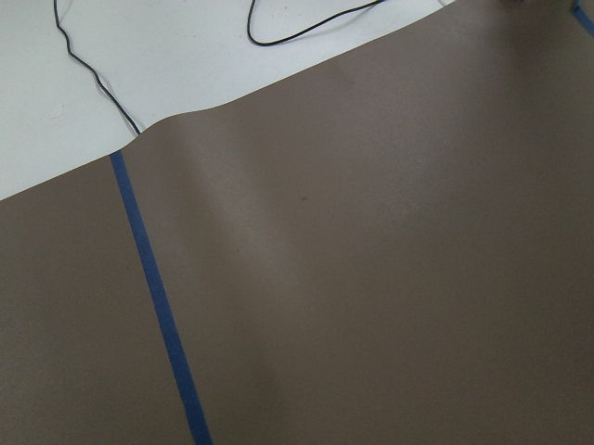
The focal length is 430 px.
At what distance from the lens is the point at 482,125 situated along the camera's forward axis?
1.065 feet

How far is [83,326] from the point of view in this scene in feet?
0.96

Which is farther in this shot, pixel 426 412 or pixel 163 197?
pixel 163 197

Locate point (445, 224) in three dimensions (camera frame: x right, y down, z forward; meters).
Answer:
(0.100, 0.000, 0.293)

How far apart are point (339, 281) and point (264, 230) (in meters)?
0.07

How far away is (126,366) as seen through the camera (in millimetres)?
276

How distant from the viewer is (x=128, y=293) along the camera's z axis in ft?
0.98

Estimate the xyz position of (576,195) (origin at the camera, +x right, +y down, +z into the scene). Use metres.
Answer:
(0.189, -0.020, 0.290)

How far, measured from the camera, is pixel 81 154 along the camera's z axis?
502mm

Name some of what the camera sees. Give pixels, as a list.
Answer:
- black cable (97,79)

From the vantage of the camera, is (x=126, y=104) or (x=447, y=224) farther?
(x=126, y=104)

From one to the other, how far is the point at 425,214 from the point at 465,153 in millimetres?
60

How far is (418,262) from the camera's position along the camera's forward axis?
28.3 centimetres

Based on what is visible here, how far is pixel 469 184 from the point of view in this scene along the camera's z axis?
0.30m

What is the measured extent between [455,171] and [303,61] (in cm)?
28.7

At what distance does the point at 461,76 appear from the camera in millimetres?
348

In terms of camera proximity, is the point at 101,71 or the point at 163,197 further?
the point at 101,71

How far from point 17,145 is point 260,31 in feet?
1.09
